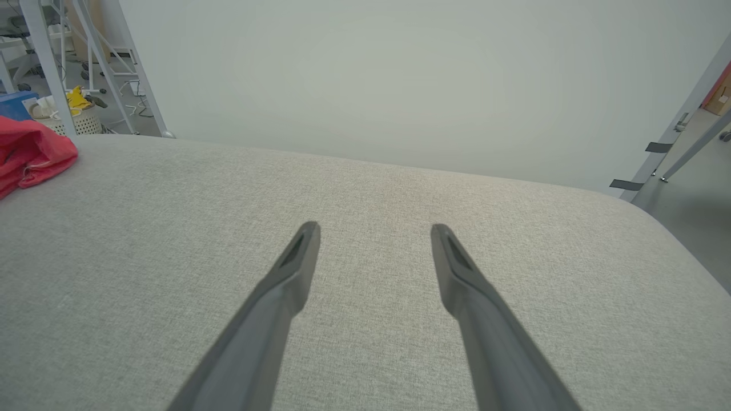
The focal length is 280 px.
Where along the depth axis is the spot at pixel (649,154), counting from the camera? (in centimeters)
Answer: 54.8 centimeters
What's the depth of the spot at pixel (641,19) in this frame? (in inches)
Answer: 16.6 inches
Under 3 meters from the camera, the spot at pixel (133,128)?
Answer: Yep
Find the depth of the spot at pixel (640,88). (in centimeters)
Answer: 48.2 centimeters
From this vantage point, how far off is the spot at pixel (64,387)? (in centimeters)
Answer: 18.4 centimeters
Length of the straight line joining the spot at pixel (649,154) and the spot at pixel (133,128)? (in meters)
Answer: 1.898 meters
